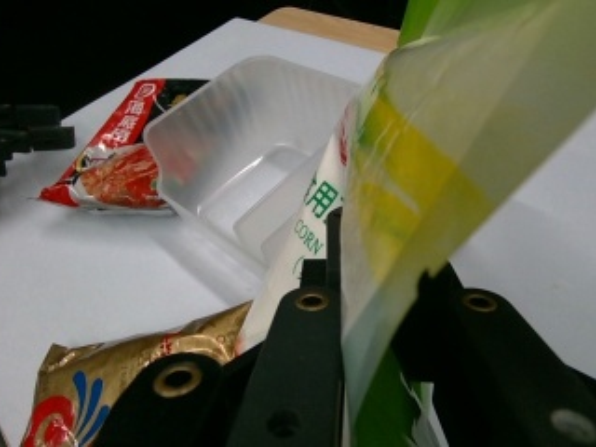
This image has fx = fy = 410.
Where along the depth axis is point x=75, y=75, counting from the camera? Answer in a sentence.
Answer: The z-distance from the camera to point x=75, y=75 is 1003 millimeters.
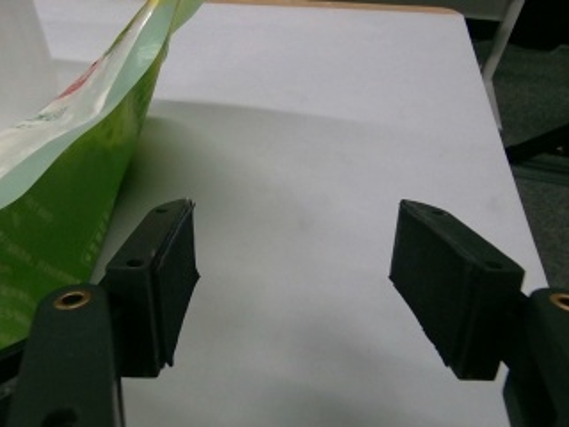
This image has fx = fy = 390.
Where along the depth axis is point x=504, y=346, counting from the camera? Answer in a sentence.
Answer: The z-distance from the camera to point x=504, y=346 is 75 millimeters.
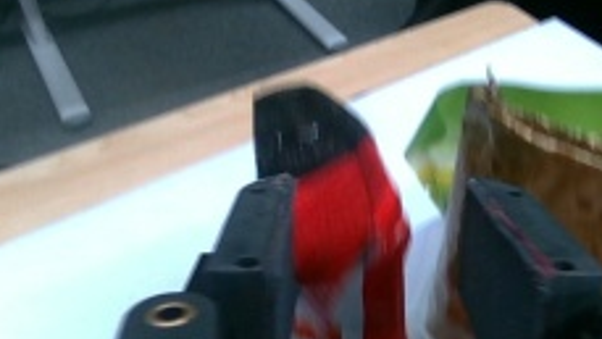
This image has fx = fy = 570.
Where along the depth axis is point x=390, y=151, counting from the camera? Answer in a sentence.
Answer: The z-distance from the camera to point x=390, y=151 is 441 millimeters.
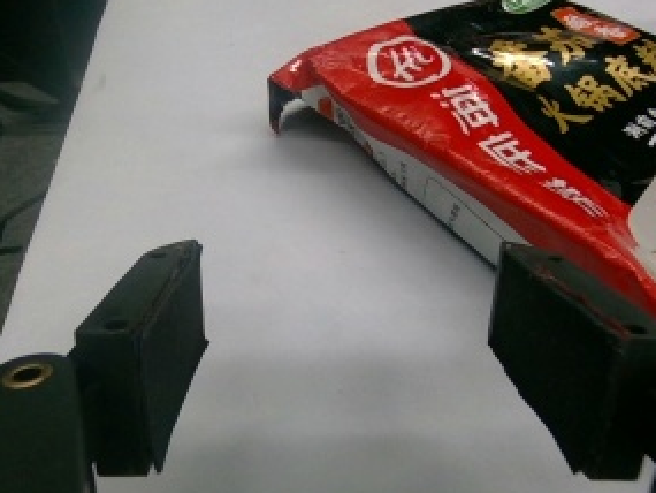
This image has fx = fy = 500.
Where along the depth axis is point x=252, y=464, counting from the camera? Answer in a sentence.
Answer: The z-distance from the camera to point x=252, y=464 is 115 millimeters.
